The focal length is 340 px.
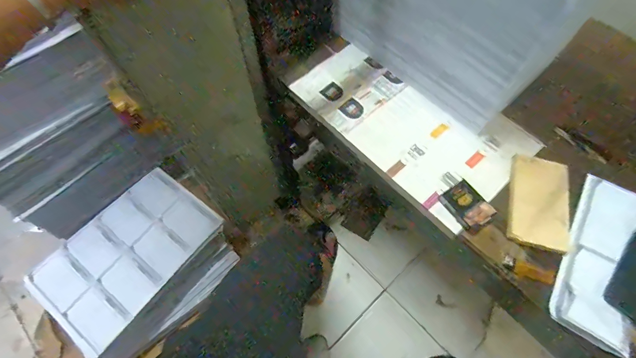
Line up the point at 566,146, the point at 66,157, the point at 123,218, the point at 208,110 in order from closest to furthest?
the point at 566,146 → the point at 66,157 → the point at 123,218 → the point at 208,110

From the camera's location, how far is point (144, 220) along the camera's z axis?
948 mm

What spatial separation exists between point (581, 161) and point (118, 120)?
42.43 inches

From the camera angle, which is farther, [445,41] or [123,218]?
[123,218]

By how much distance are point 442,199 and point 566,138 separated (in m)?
0.299

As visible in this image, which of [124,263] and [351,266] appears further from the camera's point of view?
[351,266]

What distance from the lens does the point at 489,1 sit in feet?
2.109

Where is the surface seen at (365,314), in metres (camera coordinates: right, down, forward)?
(0.150, 0.424, 1.047)

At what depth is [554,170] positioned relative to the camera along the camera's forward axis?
2.142ft

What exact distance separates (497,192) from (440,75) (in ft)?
0.933

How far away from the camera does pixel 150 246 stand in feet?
3.096

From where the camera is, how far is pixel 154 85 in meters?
0.886

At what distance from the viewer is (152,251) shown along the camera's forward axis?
37.27 inches

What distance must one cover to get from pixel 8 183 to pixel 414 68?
3.227ft

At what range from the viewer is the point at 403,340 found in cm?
100.9

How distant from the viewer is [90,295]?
0.865m

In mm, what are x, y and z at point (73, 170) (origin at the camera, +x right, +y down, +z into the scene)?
(-648, -23, 888)

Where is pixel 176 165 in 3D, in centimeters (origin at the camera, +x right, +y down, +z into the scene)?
(-47.3, -4.4, 112.1)

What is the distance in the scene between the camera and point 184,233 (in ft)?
3.208

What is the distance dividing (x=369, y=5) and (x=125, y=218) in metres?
0.851

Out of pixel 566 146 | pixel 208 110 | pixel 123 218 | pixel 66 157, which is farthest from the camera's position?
pixel 208 110

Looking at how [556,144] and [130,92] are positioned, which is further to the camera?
[130,92]

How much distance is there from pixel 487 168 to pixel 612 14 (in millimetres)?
891
